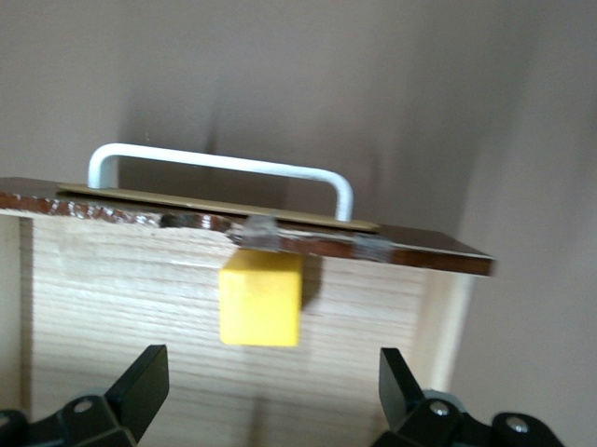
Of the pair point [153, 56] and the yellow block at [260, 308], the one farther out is point [153, 56].
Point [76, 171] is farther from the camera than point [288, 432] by 7.9 centimeters.
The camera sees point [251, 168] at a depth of 22.3 centimeters.
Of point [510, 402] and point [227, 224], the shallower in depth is point [227, 224].
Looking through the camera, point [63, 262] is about 26.8 centimeters away.
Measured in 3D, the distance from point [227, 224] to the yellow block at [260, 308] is 5.6 centimeters.
